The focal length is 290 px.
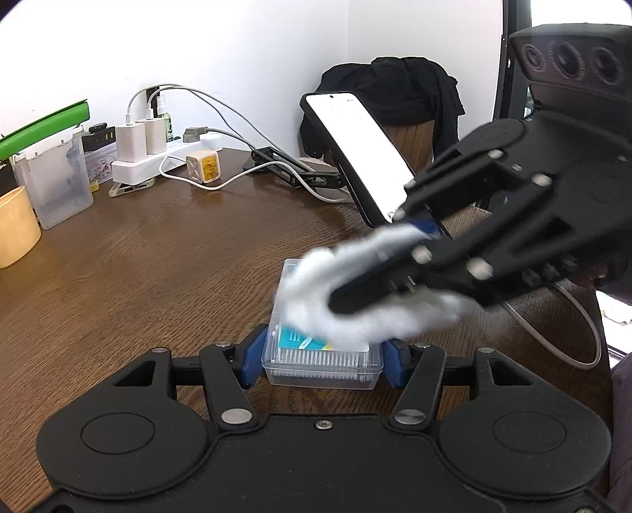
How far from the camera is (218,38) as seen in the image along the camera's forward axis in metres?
0.668

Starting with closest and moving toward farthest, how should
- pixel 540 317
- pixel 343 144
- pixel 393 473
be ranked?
1. pixel 393 473
2. pixel 540 317
3. pixel 343 144

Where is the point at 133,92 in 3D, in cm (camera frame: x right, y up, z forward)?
(-43.3, 38.9, 50.4)

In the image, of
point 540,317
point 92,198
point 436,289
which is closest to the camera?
point 436,289

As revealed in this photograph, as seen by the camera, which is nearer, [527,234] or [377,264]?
[527,234]

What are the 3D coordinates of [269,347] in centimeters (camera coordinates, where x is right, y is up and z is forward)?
(-2.3, -4.0, 13.0)

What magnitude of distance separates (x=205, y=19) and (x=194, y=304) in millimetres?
853

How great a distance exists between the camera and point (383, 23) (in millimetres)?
1359

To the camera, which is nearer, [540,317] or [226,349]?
[226,349]

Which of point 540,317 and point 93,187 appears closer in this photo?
point 540,317

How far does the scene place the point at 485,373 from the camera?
0.074 metres

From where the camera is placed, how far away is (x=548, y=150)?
11.1 centimetres

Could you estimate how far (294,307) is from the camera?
142mm

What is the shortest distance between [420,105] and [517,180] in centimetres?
159.9

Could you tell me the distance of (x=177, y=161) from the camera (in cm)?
43.8

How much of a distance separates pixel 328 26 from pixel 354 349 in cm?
164.4

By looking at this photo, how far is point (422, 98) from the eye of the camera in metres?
1.403

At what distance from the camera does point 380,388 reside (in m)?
0.153

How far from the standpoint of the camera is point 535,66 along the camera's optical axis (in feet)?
0.350

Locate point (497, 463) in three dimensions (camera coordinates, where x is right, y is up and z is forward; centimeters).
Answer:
(3.6, -4.1, 4.0)

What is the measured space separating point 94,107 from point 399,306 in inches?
26.66

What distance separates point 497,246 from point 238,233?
0.237 m

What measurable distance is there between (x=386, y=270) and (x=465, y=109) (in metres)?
1.829
